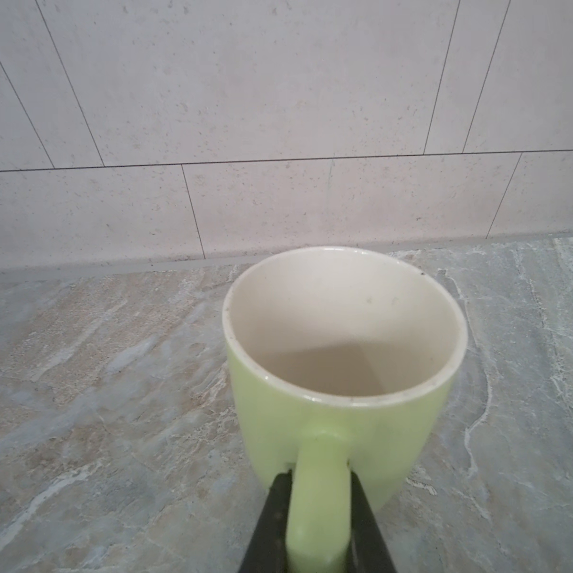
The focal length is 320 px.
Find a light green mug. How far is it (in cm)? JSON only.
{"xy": [322, 303], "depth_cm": 14.0}
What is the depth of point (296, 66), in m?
0.235
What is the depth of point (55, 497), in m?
0.167
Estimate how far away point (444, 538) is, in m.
0.159
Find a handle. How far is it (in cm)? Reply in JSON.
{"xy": [319, 504], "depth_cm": 7.0}
